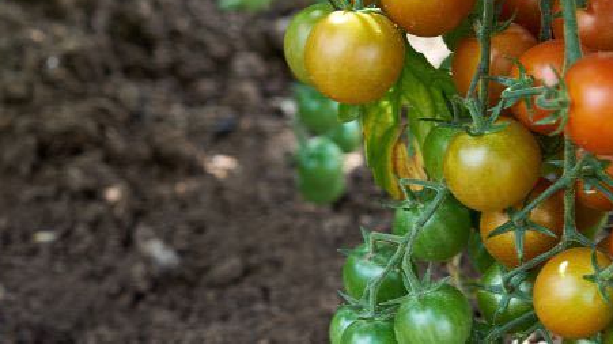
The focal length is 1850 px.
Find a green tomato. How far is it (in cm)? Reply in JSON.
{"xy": [435, 229], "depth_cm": 64.4}
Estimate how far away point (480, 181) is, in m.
0.605
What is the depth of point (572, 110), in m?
0.573
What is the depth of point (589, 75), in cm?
57.1
